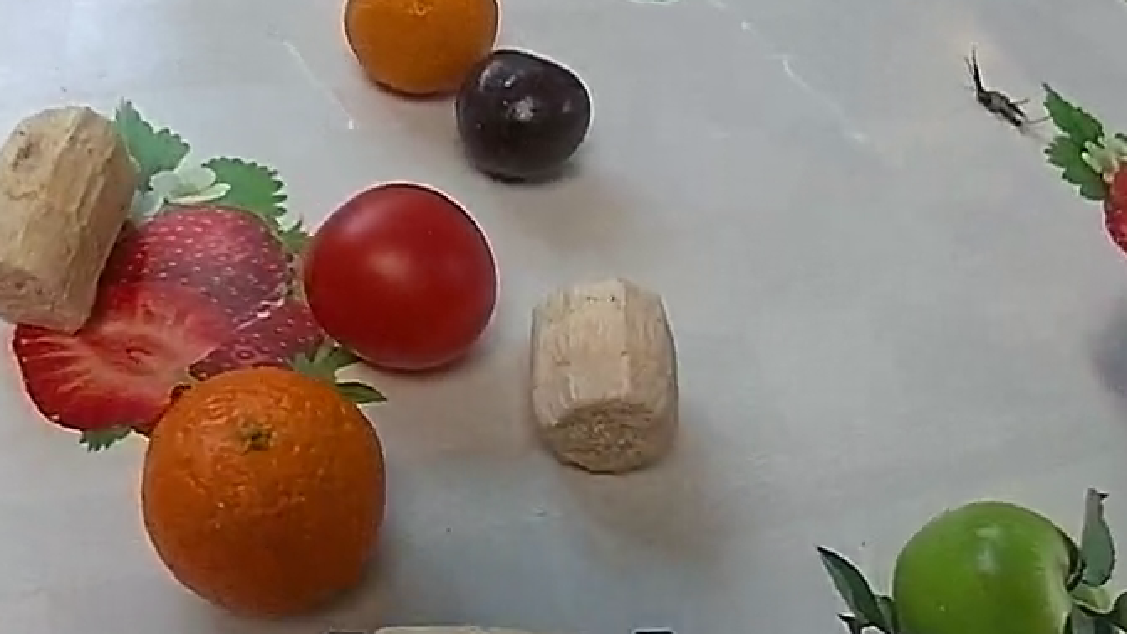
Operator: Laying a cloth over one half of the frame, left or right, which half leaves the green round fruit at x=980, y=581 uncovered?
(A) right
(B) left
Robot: (B) left
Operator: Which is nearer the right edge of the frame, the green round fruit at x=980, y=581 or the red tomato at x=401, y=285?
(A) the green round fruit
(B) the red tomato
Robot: (A) the green round fruit
